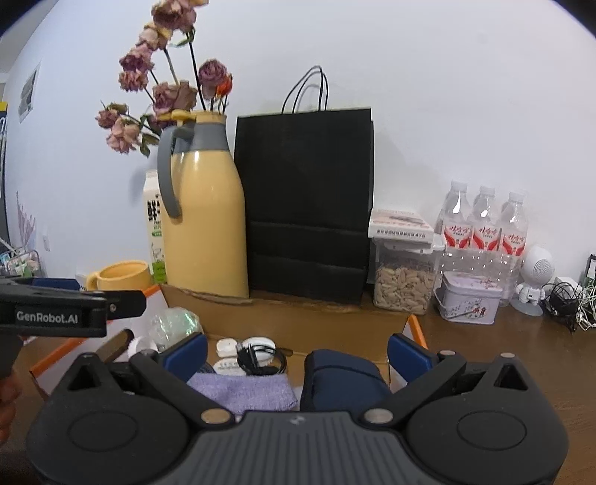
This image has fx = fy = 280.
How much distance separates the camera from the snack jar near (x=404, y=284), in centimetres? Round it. That's 42 cm.
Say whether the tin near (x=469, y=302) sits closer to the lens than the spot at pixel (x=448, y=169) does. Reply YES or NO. YES
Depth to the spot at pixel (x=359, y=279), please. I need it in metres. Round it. I'd say 0.45 m.
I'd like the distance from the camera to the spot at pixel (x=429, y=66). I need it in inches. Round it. 15 in from the camera.
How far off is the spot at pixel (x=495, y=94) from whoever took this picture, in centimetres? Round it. Roughly 36 cm from the viewpoint.
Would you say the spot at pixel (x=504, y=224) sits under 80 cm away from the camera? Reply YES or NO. YES
